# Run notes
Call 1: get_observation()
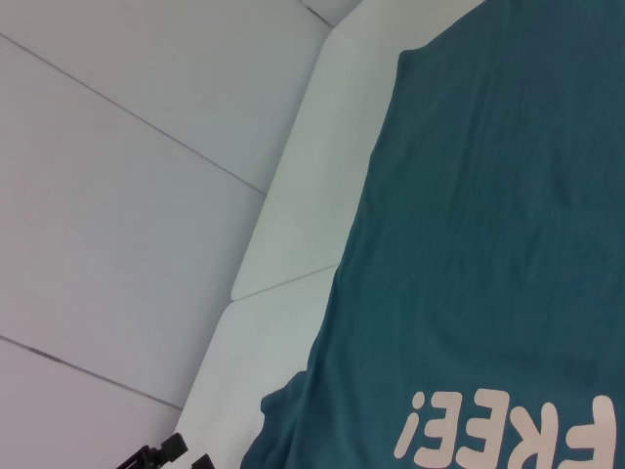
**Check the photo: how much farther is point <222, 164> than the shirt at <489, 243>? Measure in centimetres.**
53.4

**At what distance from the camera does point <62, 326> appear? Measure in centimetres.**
82.4

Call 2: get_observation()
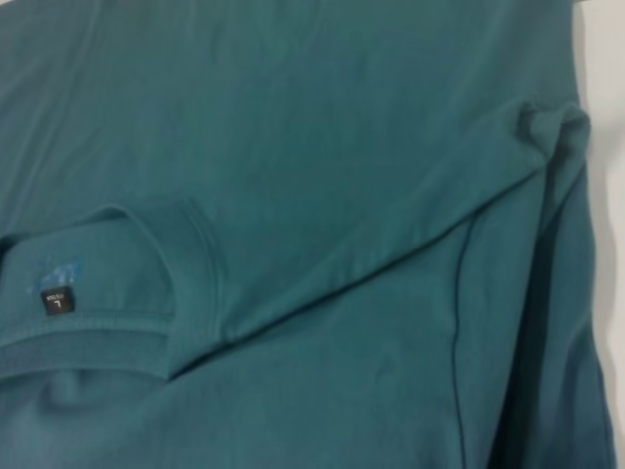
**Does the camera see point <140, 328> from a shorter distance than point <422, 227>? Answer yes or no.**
no

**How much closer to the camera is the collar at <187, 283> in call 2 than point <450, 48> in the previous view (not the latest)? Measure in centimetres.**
37.7

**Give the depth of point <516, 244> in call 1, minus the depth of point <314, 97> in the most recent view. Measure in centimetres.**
10.7

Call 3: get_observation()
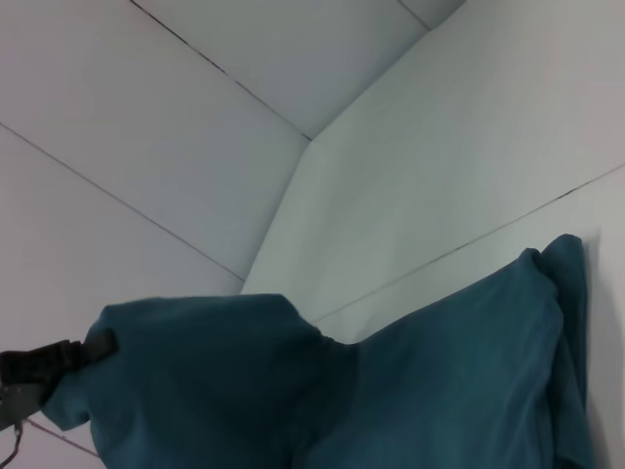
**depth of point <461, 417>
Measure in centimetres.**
40.3

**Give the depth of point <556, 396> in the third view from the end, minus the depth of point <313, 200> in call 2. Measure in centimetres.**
5.3

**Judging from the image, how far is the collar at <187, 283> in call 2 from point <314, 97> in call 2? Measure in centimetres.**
12.5

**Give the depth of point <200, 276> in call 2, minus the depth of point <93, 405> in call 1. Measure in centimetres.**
-52.4

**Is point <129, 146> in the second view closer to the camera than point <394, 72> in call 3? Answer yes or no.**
yes

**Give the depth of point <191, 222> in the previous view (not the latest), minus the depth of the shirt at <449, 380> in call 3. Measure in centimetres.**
-11.4

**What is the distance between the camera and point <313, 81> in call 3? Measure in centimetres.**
119.1

